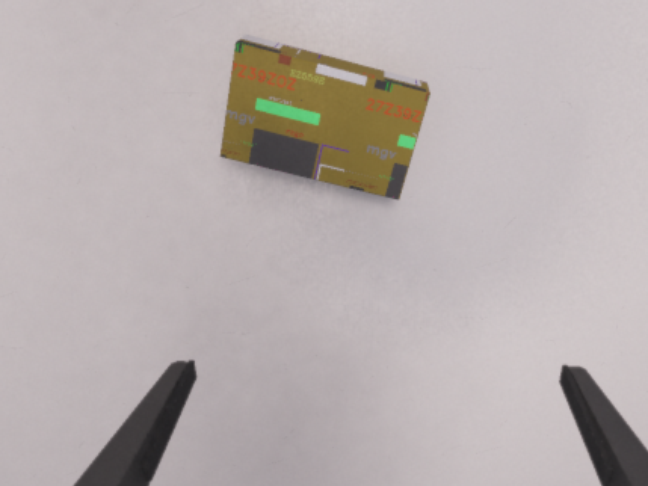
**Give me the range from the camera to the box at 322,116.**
33.1 centimetres

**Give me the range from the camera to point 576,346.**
41.8 centimetres

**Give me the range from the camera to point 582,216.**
37.5 centimetres

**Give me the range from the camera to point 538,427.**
45.4 centimetres

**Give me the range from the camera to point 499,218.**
38.1 centimetres

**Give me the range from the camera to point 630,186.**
36.3 centimetres

